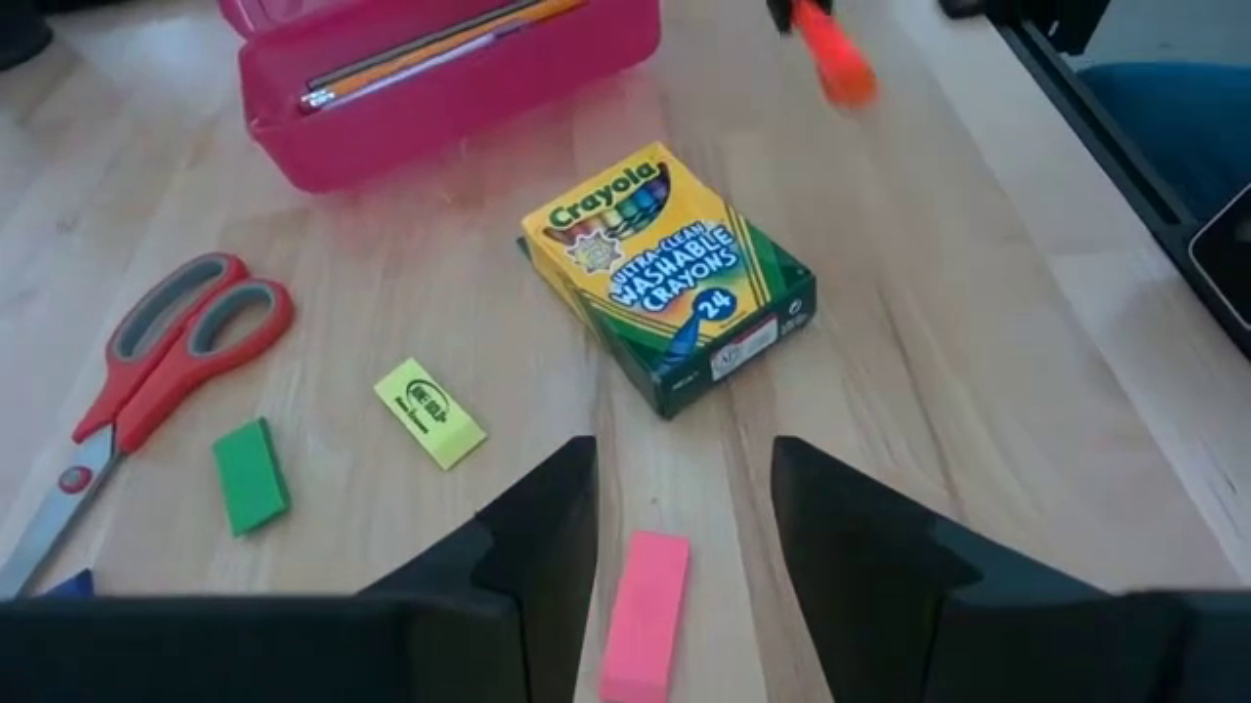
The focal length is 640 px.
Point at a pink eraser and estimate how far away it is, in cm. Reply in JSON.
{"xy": [632, 674], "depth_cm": 18.3}
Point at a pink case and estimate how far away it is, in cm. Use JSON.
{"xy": [333, 147], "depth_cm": 29.0}
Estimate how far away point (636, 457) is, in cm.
22.5
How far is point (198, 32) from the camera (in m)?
0.455
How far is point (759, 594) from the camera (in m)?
0.195
